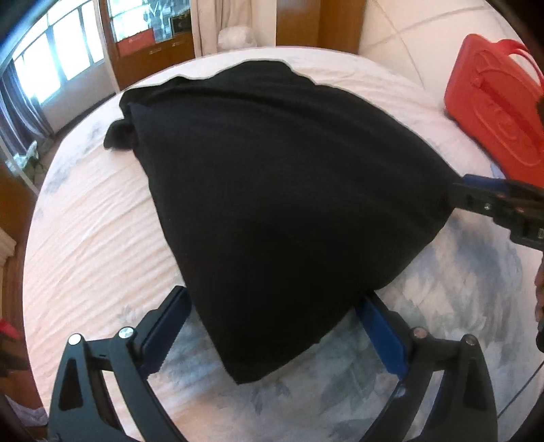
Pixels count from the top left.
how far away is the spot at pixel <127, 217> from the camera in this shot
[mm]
around 137 mm
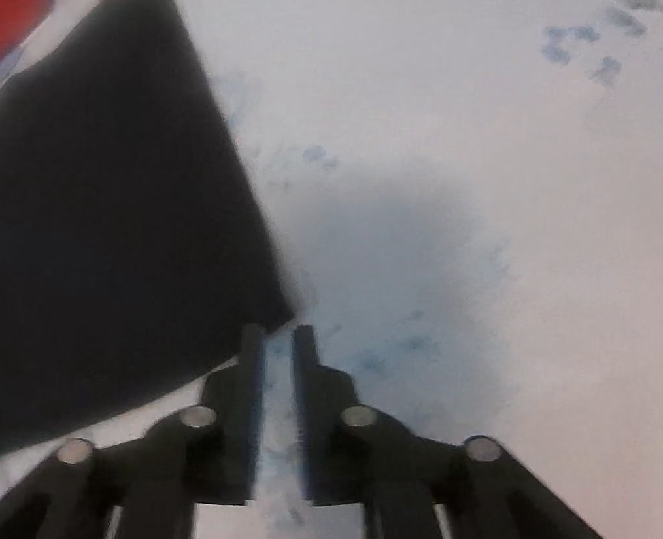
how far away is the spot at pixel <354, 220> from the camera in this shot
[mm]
around 189 mm
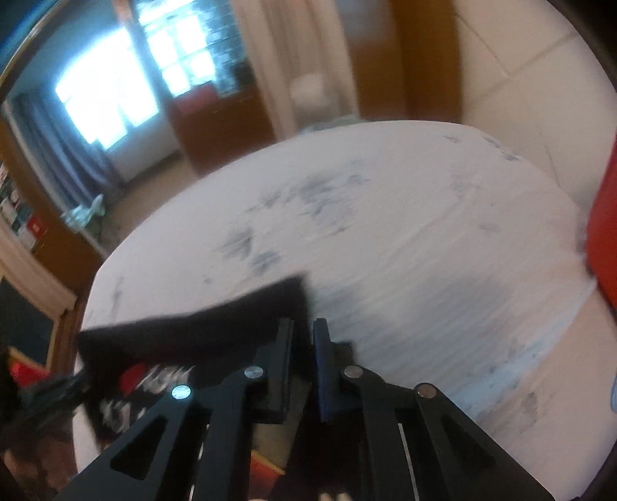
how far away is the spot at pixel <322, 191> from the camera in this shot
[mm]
around 310 mm
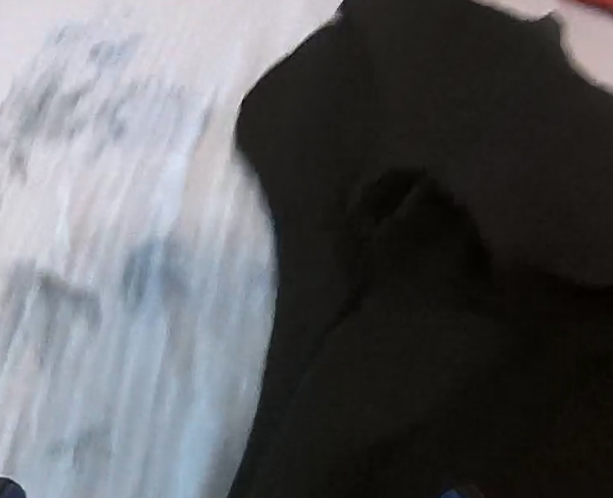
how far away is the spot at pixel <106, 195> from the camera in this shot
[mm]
around 210 mm
